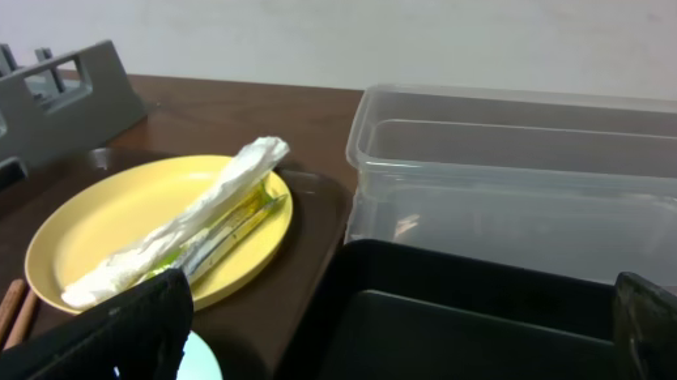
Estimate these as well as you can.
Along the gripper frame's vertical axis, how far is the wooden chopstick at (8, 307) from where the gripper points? 13.3 centimeters down
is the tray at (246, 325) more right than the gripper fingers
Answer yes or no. No
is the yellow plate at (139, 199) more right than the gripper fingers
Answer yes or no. No
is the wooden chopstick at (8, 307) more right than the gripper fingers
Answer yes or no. No
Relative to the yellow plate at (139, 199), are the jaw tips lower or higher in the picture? Lower
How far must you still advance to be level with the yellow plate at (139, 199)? 25.1 centimeters
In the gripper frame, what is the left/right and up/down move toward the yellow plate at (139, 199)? 22.9 centimeters left; 12.1 centimeters down
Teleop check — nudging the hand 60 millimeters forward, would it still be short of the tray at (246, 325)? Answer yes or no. Yes
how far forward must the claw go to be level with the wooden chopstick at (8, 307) 13.3 centimeters
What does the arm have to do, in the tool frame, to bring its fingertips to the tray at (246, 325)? 9.8 centimeters left; 14.6 centimeters down; 13.2 centimeters forward
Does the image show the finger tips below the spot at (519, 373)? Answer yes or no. No
